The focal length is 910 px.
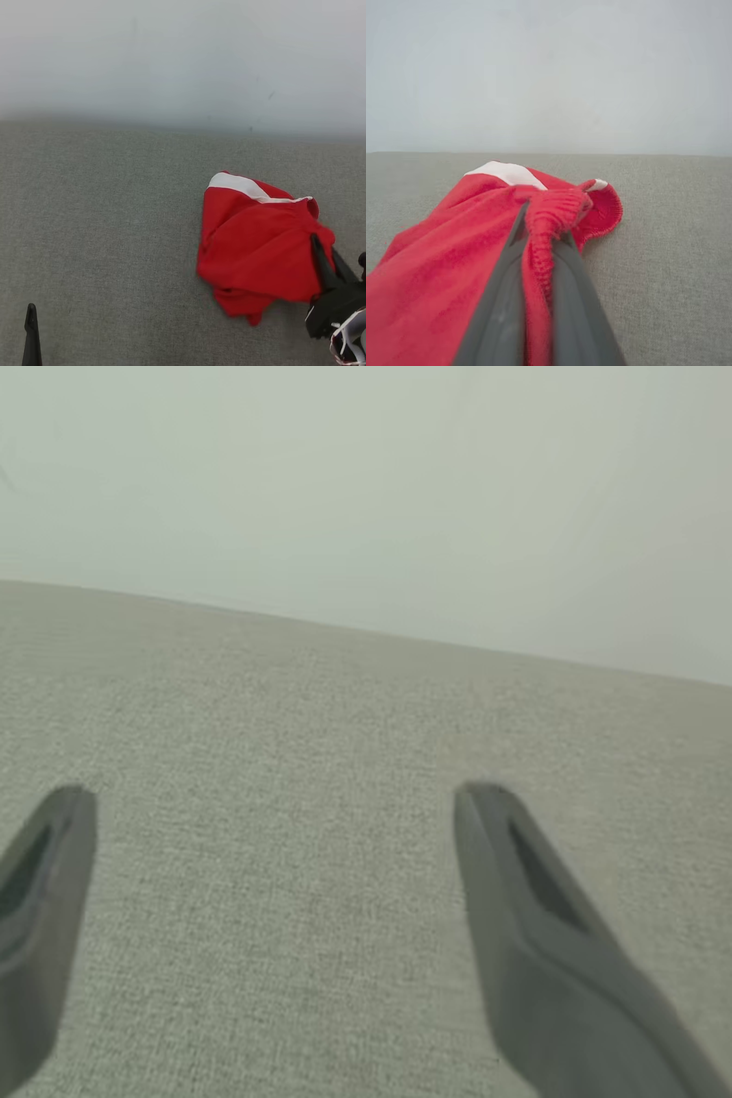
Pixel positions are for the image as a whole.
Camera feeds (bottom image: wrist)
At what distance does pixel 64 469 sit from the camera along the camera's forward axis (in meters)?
0.617

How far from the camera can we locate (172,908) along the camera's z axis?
261 mm

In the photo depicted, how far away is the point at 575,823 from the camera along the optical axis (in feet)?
1.082

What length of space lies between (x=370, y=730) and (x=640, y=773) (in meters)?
0.109

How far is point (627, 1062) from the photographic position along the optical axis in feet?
0.238

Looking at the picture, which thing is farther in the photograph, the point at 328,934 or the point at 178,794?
the point at 178,794

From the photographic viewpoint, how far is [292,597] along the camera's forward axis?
0.650 metres

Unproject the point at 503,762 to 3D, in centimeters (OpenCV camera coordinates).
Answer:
(5.3, 1.2, 36.1)

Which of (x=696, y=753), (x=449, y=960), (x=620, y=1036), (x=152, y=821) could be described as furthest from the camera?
(x=696, y=753)

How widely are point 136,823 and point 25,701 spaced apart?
101 millimetres

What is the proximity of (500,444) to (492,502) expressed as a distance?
1.44 inches

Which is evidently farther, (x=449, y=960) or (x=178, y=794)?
(x=178, y=794)

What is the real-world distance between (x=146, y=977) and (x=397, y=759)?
14.8 cm

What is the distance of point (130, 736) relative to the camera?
1.114ft

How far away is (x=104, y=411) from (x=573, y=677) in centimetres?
36.7

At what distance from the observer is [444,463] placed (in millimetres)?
611

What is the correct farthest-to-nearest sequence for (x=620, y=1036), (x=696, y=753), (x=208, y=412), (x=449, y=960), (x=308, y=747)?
(x=208, y=412), (x=696, y=753), (x=308, y=747), (x=449, y=960), (x=620, y=1036)

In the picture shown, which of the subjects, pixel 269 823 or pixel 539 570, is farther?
pixel 539 570

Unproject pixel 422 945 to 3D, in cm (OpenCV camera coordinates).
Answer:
(1.6, 6.3, 26.2)

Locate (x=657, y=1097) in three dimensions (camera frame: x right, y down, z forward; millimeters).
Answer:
(22, 28, 69)

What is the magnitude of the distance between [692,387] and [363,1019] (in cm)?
49.9

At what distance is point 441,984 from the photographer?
25.1cm

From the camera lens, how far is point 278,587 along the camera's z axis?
64.8 cm
